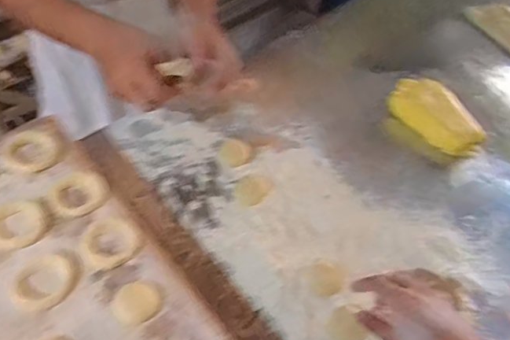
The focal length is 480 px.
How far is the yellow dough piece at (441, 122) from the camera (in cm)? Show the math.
Endpoints: (396, 84), (477, 147)
Real size ≈ 16.6 cm
Size in the image = √((477 - 396)² + (147 - 84)²) = 103 px
Distance from the camera = focal length · real size / size in the image = 480 · 16.6 / 103 = 77.4 cm
